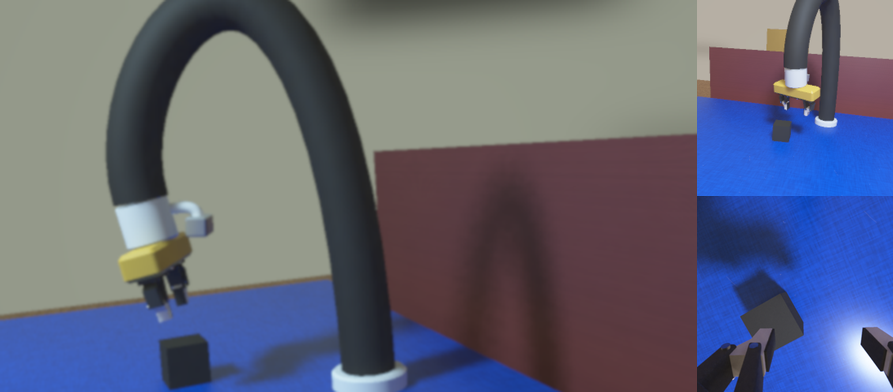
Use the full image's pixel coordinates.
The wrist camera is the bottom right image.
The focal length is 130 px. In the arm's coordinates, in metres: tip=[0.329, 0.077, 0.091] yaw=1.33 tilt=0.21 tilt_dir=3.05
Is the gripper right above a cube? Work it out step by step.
Cube: pixel (776, 319)
Going straight down, the gripper lands at: (809, 310)
Offset right in the picture ≈ -0.039 m
Offset up in the picture ≈ 0.001 m
Picture right, in the arm's axes = (cos(yaw), sin(yaw)) = (cos(1.33), sin(1.33)) = (0.238, 0.971)
Picture up, in the arm's axes = (-sin(yaw), cos(yaw)) = (-0.971, 0.238)
Move = offset right × picture right + offset up × picture up = -0.039 × (0.238, 0.971) + 0.001 × (-0.971, 0.238) = (-0.010, -0.038) m
Goal = tip + move = (0.329, 0.077) + (-0.010, -0.038) = (0.319, 0.039) m
Distance to move = √((-0.010)² + (-0.038)²) = 0.039 m
Lined up (within 0.02 m)? 0.039 ≥ 0.02, so no
